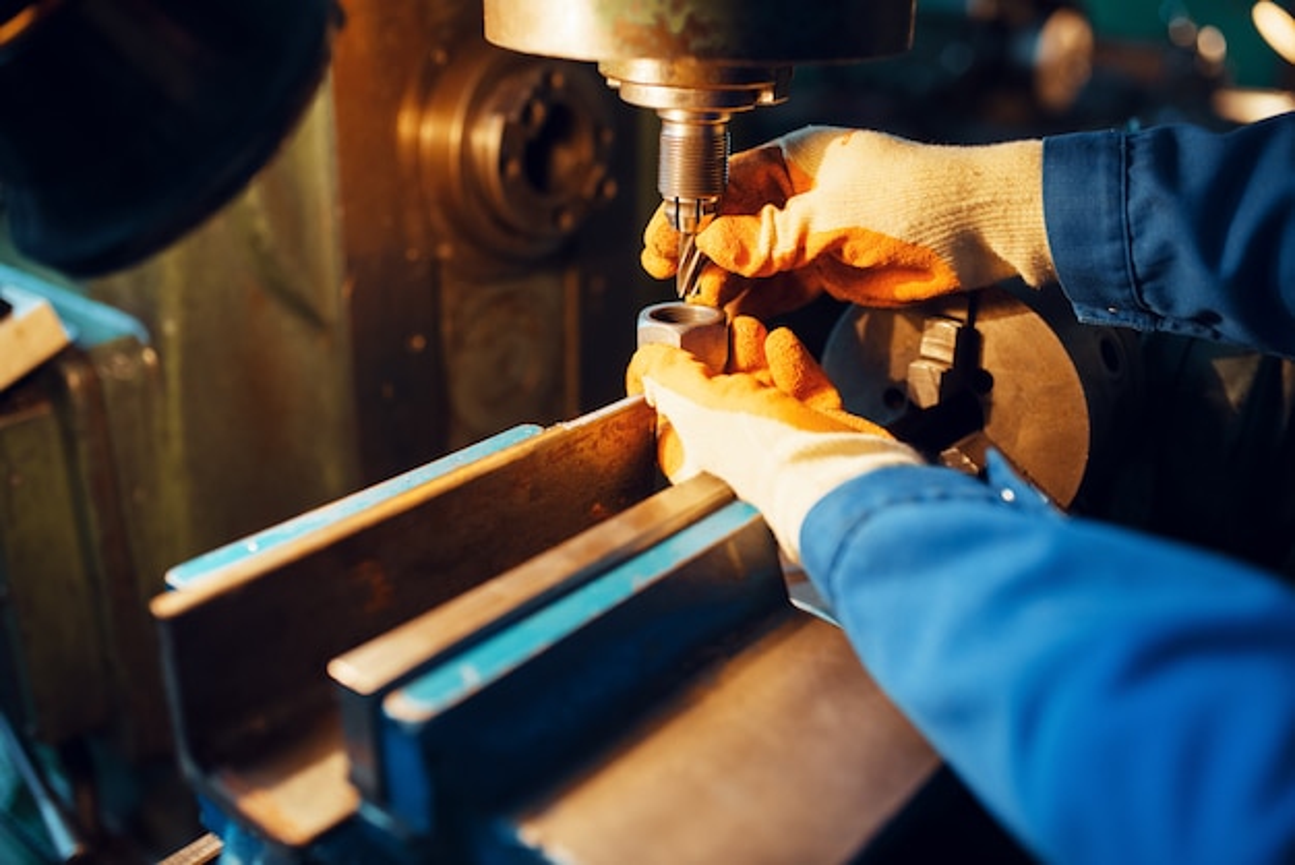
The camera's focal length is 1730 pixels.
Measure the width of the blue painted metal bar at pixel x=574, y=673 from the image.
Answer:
5.7 cm.
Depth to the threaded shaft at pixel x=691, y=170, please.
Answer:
77.7 cm.
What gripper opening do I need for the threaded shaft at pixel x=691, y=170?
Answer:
3.1 cm.
